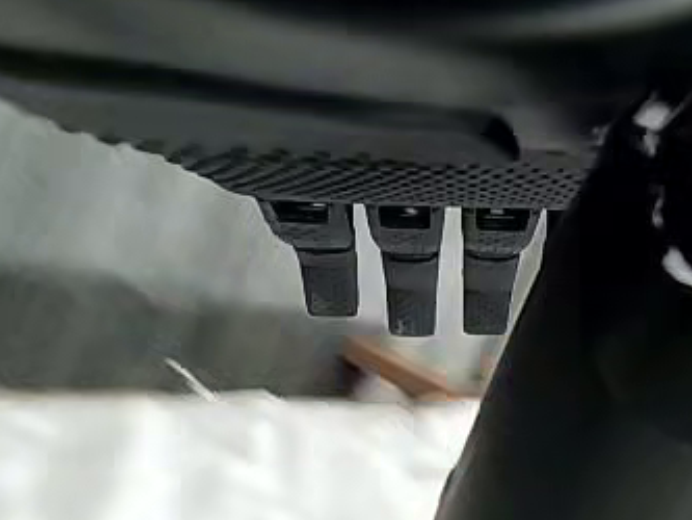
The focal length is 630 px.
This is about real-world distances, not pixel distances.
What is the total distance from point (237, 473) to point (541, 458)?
16.29 inches

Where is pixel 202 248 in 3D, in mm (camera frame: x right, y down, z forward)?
(-214, -13, 1054)

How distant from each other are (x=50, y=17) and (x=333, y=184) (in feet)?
0.16

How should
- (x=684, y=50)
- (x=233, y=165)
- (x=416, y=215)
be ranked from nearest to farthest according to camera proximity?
(x=684, y=50)
(x=233, y=165)
(x=416, y=215)

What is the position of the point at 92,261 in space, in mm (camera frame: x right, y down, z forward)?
(-323, 7, 924)

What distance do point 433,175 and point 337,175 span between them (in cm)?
1.5

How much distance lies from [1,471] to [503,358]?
1.145 feet

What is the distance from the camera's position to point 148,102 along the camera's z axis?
68 mm

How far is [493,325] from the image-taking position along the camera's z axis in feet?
0.56

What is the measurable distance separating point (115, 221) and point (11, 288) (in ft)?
0.47

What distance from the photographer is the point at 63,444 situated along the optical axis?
38.6 cm

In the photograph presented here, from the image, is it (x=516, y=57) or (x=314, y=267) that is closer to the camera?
(x=516, y=57)

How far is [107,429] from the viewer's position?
1.358 feet

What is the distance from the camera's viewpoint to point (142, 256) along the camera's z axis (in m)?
0.98

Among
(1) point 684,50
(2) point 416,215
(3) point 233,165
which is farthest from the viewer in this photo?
(2) point 416,215

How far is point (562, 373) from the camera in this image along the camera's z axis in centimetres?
5.7

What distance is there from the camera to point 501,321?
0.17m

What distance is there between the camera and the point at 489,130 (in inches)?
2.41

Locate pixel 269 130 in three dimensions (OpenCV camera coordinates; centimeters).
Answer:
(-0.7, -1.3, 6.9)

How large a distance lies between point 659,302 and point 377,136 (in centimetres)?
3.4

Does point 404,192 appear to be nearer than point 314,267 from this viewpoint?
Yes

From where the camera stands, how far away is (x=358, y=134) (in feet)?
0.22
